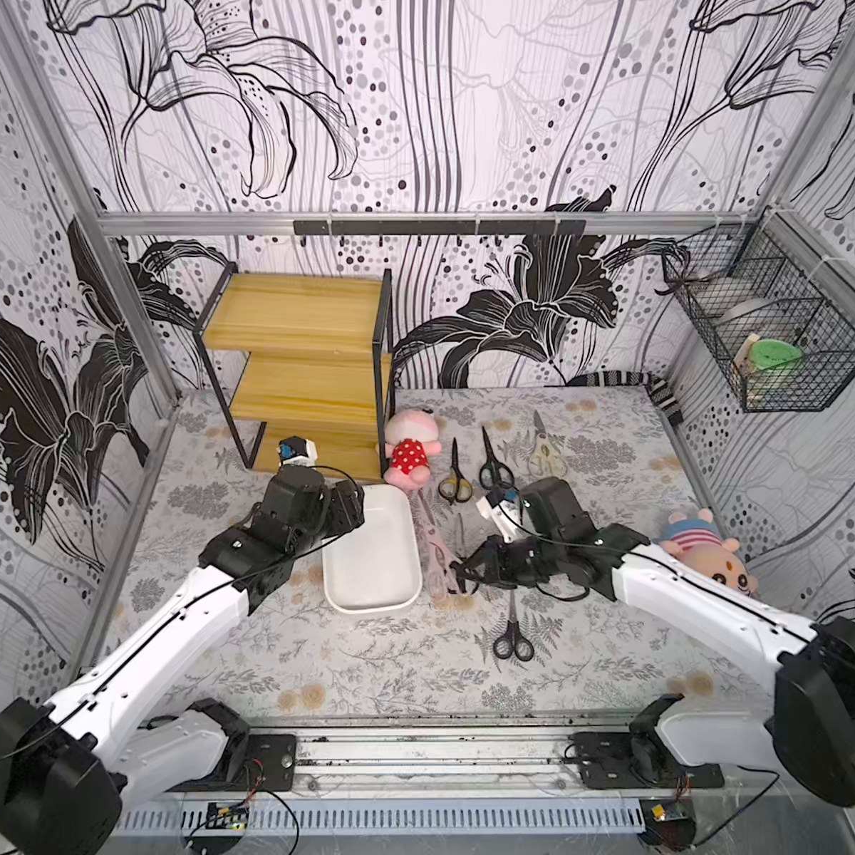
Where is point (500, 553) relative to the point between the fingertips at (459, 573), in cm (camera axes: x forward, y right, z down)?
-8.4, 4.6, -4.9
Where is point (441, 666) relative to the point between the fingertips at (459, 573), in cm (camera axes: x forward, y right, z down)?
3.1, -2.6, 15.9
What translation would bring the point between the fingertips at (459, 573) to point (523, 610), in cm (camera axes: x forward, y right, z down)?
8.8, 12.1, 8.8
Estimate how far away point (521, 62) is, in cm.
77.0
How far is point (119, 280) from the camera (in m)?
1.009
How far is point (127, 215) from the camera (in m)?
0.932
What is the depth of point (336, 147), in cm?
85.8
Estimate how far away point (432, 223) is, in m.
0.942
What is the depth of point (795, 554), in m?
0.885
